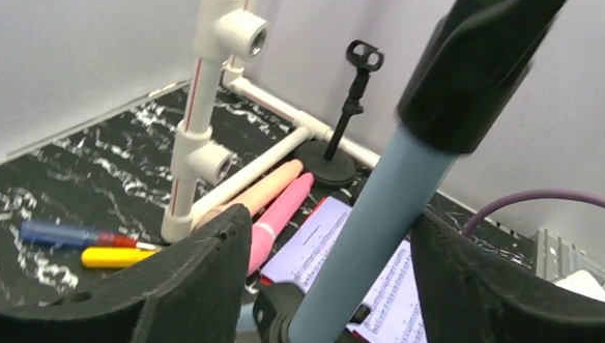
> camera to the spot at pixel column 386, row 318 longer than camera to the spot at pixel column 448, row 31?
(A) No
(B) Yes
(B)
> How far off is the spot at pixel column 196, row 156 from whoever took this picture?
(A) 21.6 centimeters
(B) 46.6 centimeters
(B)
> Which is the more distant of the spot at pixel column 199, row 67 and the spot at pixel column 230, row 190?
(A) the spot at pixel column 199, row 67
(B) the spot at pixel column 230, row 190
(B)
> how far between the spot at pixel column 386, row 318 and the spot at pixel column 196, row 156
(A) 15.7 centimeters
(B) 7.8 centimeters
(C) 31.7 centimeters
(C)
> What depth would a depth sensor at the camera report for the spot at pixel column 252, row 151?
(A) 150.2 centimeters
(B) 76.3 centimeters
(B)
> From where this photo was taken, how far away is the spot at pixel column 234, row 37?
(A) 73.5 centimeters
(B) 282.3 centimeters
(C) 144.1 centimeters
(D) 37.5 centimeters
(D)
